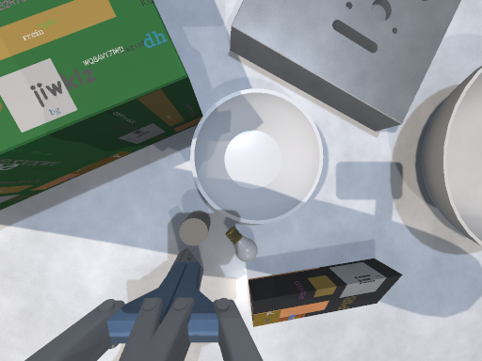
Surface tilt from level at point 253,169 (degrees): 0
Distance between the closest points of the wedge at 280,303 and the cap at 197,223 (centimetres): 6.8
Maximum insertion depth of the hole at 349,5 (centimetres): 0.4
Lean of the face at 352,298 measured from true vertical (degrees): 59
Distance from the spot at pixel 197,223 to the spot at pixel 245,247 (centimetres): 5.1
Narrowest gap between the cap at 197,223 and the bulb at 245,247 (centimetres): 1.6
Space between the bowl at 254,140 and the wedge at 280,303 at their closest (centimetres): 6.6
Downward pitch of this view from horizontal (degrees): 84
